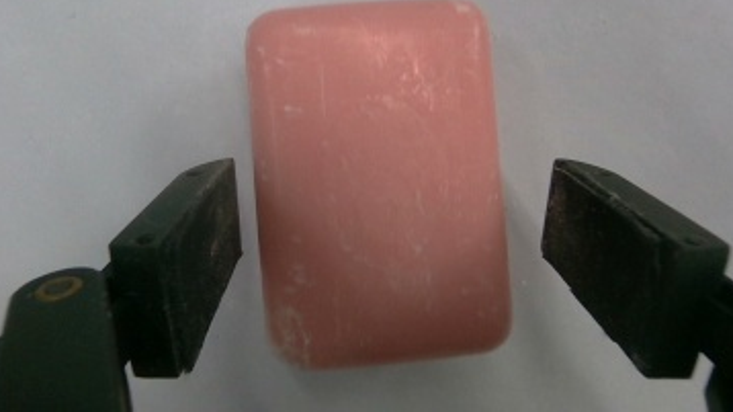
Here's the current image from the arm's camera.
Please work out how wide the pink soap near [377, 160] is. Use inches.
2.0
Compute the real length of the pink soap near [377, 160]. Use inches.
3.0
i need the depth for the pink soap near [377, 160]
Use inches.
3.6
